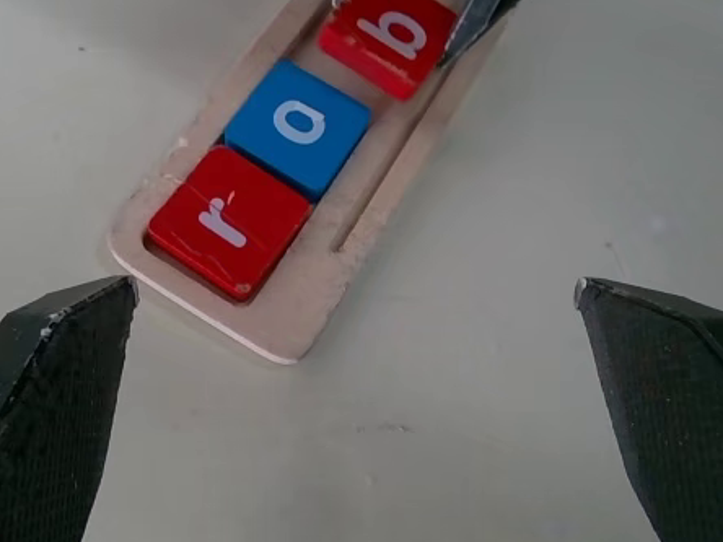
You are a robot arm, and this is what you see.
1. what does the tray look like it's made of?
It looks like it's made of wood.
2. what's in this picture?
A pale tray holding red and blue letter tiles sits on a light grey surface, with dark gripper fingers at the left and right edges.
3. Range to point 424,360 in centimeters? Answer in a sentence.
I'd estimate 16.3 centimeters.
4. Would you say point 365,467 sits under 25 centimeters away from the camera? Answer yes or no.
Yes
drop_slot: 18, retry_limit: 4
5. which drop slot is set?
The drop slot is set to 18.
